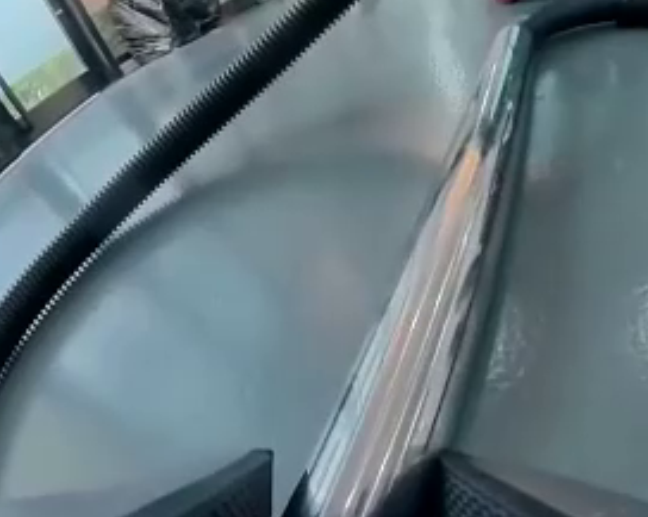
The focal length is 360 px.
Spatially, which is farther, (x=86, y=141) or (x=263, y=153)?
(x=86, y=141)

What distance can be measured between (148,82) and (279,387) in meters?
1.37

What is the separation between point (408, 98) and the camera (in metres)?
0.30

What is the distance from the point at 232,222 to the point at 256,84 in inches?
5.31

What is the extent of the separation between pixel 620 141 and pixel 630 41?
8.40 inches

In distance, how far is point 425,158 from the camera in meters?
0.23

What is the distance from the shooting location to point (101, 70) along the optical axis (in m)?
1.96

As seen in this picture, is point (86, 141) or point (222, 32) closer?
point (86, 141)

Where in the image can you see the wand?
[451, 232]

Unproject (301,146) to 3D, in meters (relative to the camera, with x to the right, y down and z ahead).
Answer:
(-0.020, -0.094, 0.298)

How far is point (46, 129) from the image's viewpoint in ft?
5.45

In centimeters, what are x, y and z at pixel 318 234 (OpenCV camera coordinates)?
(-0.4, -1.4, 21.0)

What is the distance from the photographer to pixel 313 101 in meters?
0.36

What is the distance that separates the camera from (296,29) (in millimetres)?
263

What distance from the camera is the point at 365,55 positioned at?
1.403 ft

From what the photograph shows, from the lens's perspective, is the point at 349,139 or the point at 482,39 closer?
the point at 349,139

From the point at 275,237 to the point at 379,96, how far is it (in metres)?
0.19

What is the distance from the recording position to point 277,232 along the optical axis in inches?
8.90
